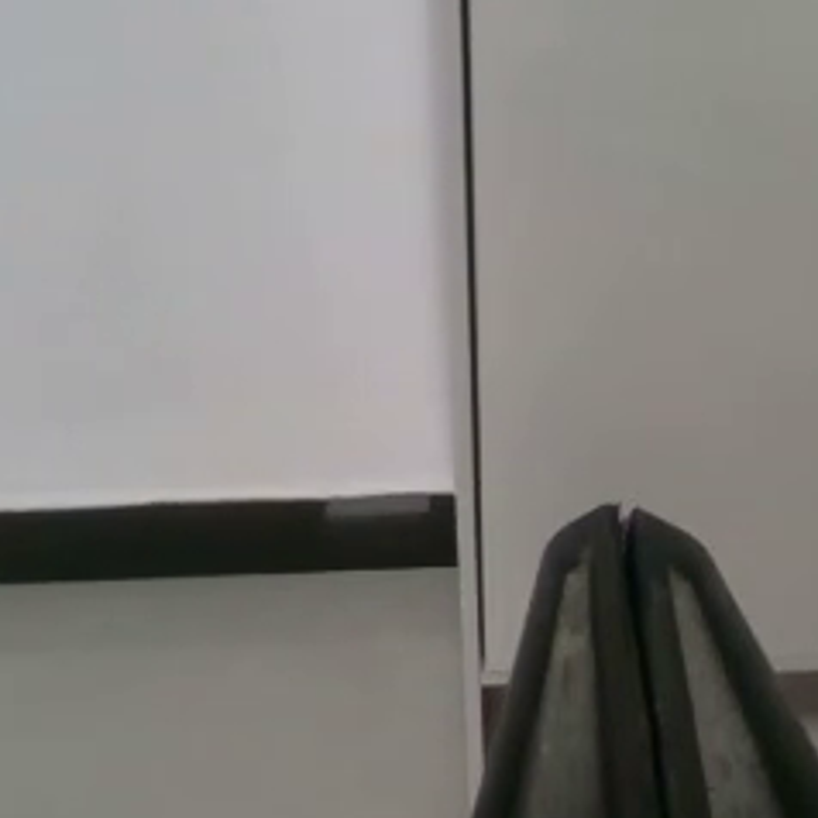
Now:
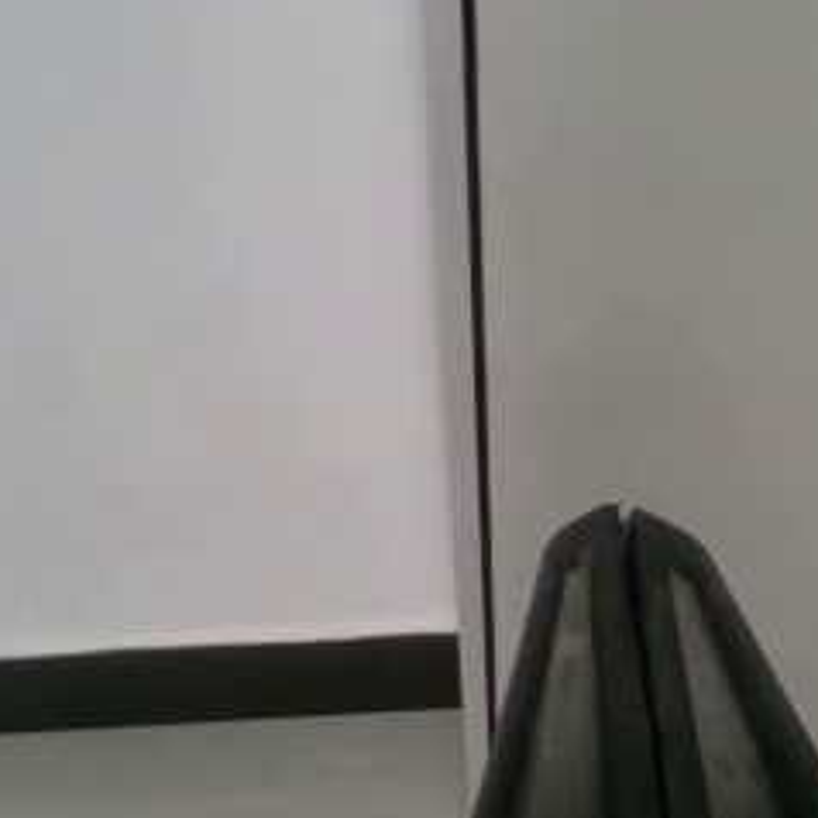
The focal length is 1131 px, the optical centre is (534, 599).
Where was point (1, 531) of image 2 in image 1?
[65, 388]
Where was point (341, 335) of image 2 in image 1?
[360, 215]
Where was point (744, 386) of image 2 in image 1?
[672, 183]
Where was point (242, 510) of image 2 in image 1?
[271, 373]
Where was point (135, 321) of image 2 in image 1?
[188, 199]
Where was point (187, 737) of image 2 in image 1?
[217, 583]
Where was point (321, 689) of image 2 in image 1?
[334, 542]
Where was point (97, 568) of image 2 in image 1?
[145, 425]
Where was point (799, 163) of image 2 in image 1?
[706, 5]
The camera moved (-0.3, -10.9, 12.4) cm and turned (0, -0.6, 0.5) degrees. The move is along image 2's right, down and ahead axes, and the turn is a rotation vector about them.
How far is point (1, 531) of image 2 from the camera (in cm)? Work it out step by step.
Match in image 1: (65, 388)
Lens distortion: small
With the camera's turn undone = (65, 388) rotated by (0, 0.6, -0.5) degrees = (77, 393)
Parallax in y = 393 − 531 = -138 px
Pixels from centre = 393 − 599 = -206 px
Depth = (focal length × move down − pixels from centre × move ahead) ÷ parallax = (1131 × (-10.9) − (-206) × 12.4) ÷ (-138) = (-12327.9 − (-2554.4)) ÷ (-138) = -9773.5 ÷ (-138) = 70.8 cm
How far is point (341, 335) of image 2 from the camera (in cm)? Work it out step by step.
Match in image 1: (360, 215)
Lens distortion: small
With the camera's turn undone = (360, 215) rotated by (0, 0.6, -0.5) degrees = (369, 217)
Parallax in y = 217 − 335 = -118 px
Pixels from centre = 217 − 599 = -382 px
Depth = (focal length × move down − pixels from centre × move ahead) ÷ parallax = (1131 × (-10.9) − (-382) × 12.4) ÷ (-118) = (-12327.9 − (-4736.8)) ÷ (-118) = -7591.1 ÷ (-118) = 64.3 cm
